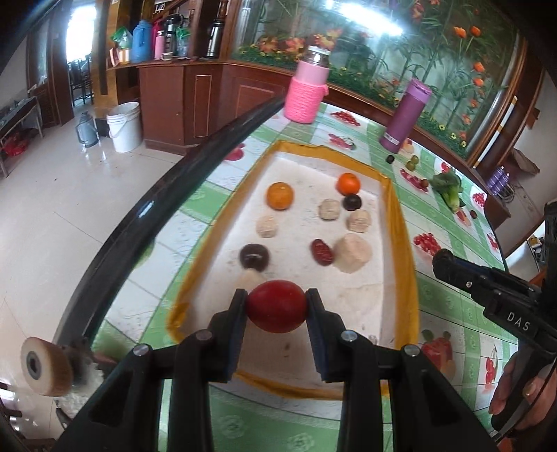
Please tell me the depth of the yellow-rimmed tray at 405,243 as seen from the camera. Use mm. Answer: 206 mm
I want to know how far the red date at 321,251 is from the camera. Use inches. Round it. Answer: 8 in
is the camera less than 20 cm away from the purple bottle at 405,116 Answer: No
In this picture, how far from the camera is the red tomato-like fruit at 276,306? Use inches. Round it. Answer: 4 in
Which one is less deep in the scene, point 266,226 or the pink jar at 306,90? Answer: Point 266,226
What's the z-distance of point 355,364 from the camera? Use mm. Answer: 58 mm
